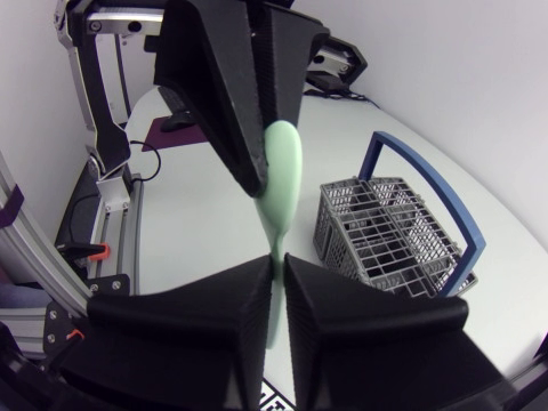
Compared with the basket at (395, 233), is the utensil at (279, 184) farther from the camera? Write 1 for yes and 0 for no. 0
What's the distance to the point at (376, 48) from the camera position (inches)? 34.2in.
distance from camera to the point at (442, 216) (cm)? 49.0cm.
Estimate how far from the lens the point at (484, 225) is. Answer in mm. 465mm.
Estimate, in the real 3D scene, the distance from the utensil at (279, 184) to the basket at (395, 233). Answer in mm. 273mm.
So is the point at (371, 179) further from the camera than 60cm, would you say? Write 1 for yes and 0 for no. 0
